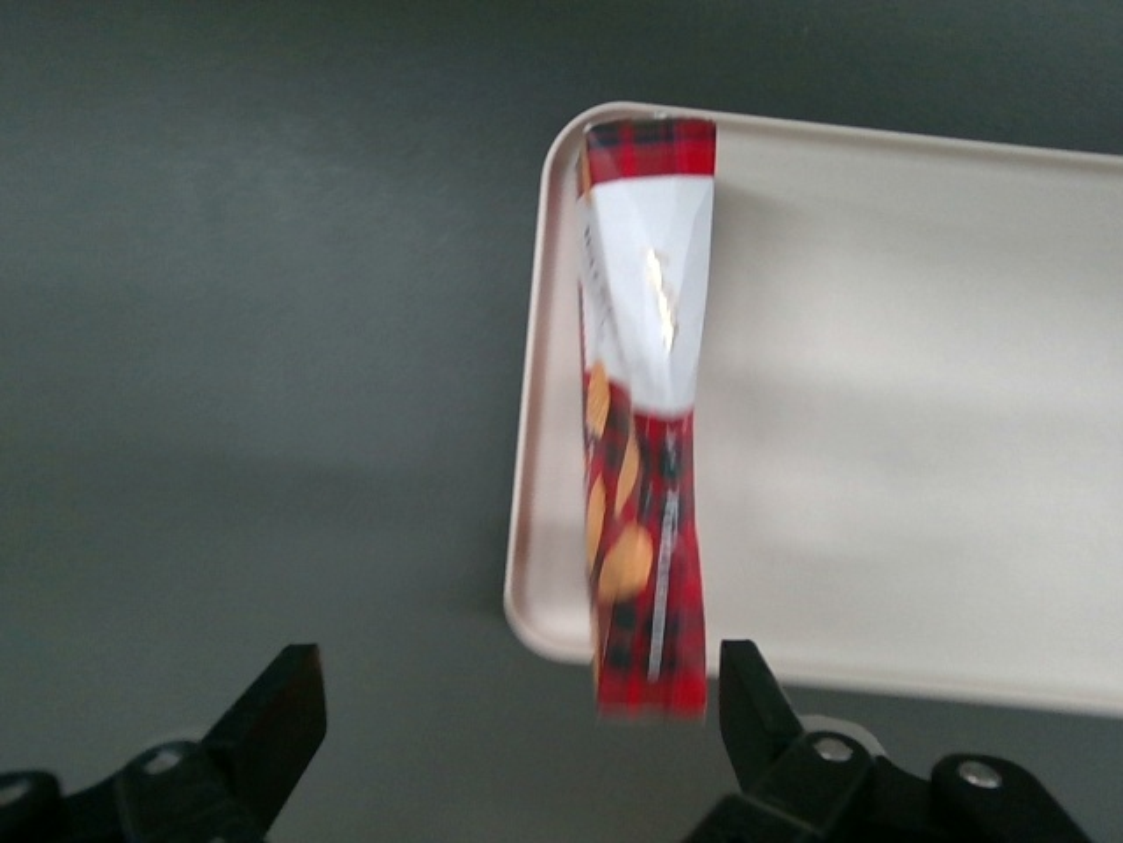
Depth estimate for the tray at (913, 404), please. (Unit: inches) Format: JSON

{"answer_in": 12.7}

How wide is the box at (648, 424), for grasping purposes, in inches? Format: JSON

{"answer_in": 1.6}

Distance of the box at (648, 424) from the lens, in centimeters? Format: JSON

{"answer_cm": 24.0}

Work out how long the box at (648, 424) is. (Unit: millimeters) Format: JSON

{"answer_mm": 210}

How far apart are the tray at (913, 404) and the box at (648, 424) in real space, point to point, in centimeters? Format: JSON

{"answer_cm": 16.1}

